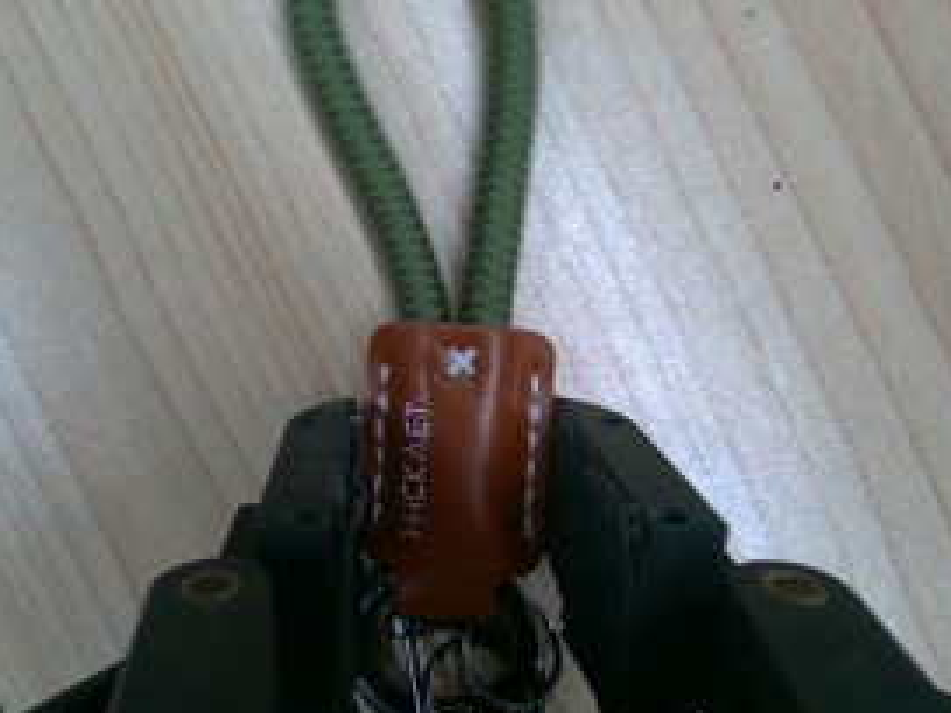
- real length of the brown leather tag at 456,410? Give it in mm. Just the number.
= 32
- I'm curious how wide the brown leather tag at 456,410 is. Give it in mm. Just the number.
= 20
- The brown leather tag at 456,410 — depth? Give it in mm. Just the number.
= 83
